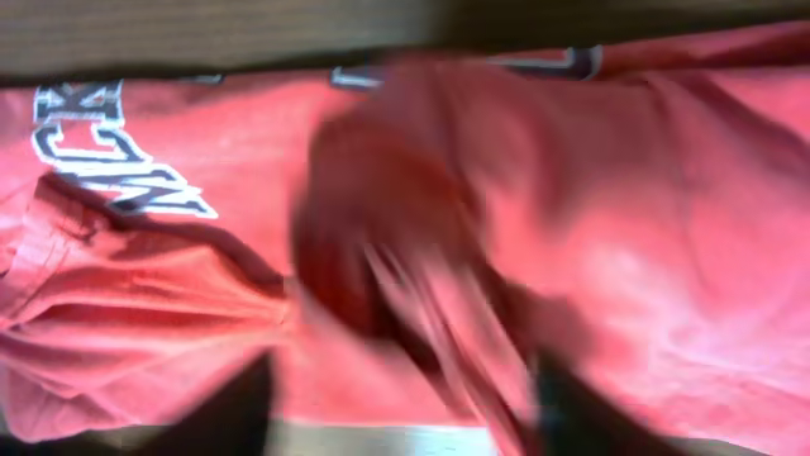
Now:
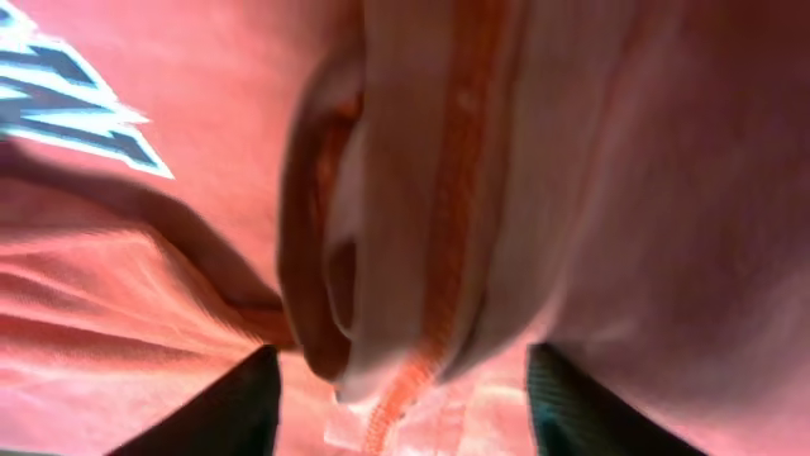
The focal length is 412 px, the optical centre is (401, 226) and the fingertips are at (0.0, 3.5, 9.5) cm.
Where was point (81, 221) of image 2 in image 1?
[180, 247]
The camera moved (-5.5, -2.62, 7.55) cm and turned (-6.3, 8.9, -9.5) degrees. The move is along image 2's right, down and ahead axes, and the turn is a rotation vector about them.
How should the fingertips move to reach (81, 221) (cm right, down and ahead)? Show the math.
Match in image 1: (180, 247)
Lens distortion: small
Without the rotation = (180, 247) rotated by (6.3, -8.9, 9.5) degrees = (91, 155)
Parallax in y = 155 - 221 = -66 px
Pixels from centre = 155 - 226 = -71 px
Depth = (focal length * move down - pixels from centre * move ahead) / parallax = (412 * (-2.62) - (-71) * 7.55) / (-66) = (-1079.44 - (-536.05)) / (-66) = -543.39 / (-66) = 8.2 cm
Right of the camera = (x - centre x) * depth / focal length = (81 - 401) * 8.2 / 412 = -6.4 cm
Down from the camera = (y - centre y) * depth / focal length = (221 - 226) * 8.2 / 412 = -0.1 cm
Offset = (right, down, depth) - fingertips = (-6.4, -0.1, 8.2) - (0.0, 3.5, 9.5) = (-6.4, -3.6, -1.3) cm
Would closing now pinch that exact spot? no
